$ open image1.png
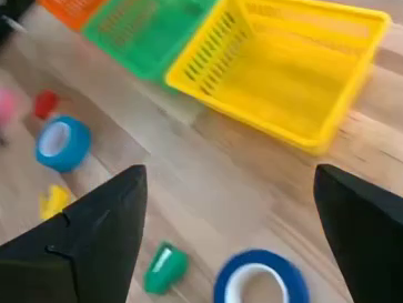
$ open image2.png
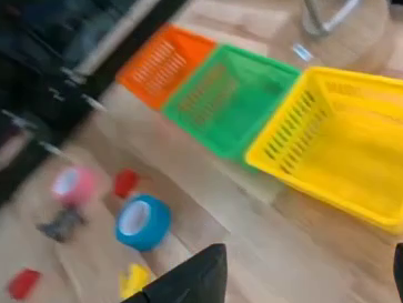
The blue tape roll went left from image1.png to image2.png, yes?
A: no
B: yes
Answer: A
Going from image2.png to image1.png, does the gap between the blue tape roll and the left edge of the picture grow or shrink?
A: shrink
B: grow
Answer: A
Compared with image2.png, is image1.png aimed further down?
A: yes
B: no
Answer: A
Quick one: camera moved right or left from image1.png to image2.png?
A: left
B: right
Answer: A
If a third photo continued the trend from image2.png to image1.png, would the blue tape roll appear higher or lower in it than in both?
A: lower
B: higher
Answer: B
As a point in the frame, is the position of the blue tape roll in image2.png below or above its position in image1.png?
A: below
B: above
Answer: A
